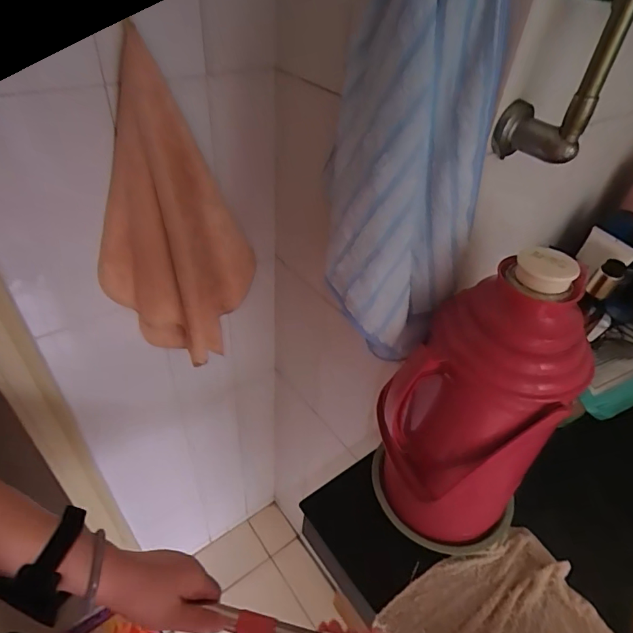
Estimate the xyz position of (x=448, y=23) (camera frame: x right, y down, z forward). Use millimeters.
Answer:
(101, -226, 339)

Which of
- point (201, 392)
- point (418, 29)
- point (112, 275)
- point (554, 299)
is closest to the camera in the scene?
point (418, 29)

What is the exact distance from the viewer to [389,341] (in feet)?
1.470

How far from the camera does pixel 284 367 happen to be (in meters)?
0.985

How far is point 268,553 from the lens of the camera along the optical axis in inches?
49.12

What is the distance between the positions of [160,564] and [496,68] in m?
0.557

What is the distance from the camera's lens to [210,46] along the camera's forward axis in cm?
57.1

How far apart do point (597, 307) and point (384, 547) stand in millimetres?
409

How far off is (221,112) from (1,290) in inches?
14.14

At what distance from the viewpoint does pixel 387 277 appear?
42.9 centimetres

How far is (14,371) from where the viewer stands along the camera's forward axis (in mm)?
598

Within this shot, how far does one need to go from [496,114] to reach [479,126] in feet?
0.056

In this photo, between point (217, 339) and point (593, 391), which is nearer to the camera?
point (593, 391)

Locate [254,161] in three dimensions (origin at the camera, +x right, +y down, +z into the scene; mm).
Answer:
(-100, -250, 711)

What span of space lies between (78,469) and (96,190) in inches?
18.67

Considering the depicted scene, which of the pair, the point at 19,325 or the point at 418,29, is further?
the point at 19,325

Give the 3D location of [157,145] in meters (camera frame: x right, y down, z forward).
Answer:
(-0.177, -0.190, 0.490)

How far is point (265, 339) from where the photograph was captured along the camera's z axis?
0.921 m

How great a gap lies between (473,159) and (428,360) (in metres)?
0.187

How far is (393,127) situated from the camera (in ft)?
1.192

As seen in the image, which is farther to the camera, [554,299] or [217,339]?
[217,339]

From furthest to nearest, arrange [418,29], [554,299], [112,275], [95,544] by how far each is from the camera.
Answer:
[112,275], [95,544], [554,299], [418,29]

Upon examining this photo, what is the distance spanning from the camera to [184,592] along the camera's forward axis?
442mm
